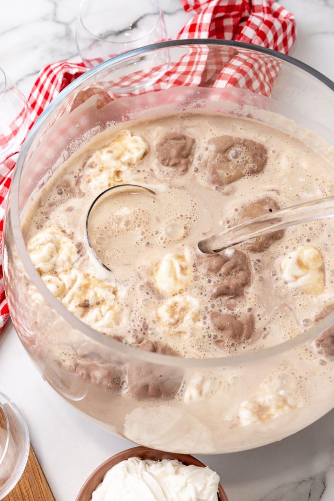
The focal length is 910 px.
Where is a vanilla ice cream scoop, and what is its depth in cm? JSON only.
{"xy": [113, 162], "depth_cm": 73.8}
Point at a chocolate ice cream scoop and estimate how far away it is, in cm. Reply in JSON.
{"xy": [233, 158], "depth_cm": 74.3}
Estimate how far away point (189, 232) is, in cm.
71.4
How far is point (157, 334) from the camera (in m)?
0.67
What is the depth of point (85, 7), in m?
0.85
